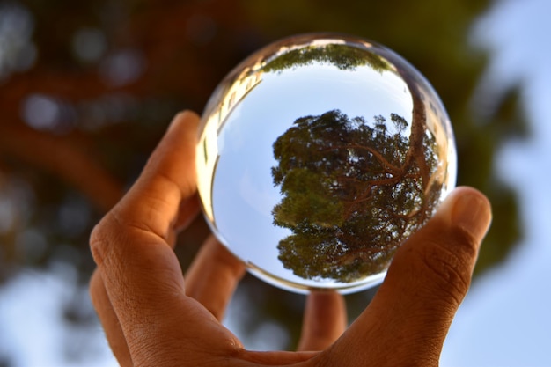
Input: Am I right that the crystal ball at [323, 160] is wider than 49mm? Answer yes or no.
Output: Yes
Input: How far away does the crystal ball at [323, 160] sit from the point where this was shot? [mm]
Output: 257
